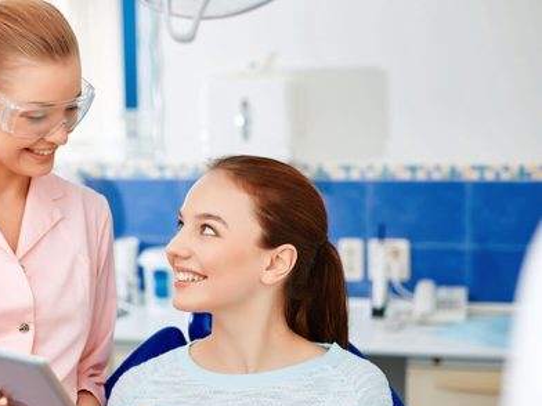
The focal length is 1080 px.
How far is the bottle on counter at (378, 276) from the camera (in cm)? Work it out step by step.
Opposite edges: (377, 227), (382, 317)
Physical size: about 30.1 cm
Size in the image = sqrt((382 - 377)^2 + (317 - 227)^2) = 90 px
Depth = focal length * physical size / size in the image = 1080 * 30.1 / 90 = 361.2 cm
